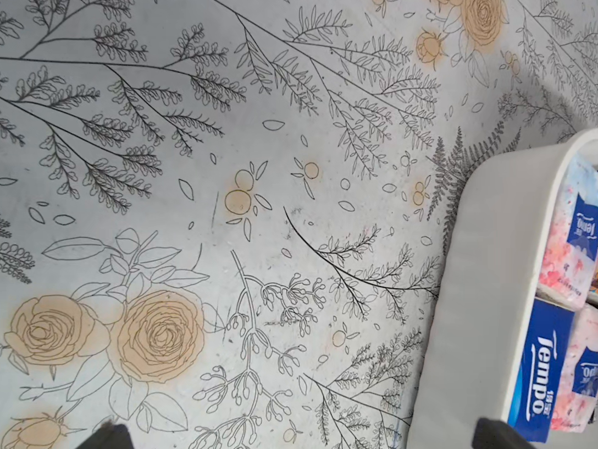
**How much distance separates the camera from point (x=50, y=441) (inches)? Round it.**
approximately 6 in

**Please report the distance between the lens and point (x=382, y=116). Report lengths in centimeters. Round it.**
approximately 21 cm

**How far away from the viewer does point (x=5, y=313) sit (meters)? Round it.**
approximately 0.13 m

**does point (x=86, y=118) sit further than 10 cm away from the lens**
yes

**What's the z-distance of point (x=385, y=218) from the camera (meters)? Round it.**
approximately 0.22 m

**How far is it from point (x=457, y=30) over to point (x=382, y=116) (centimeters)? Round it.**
approximately 8 cm

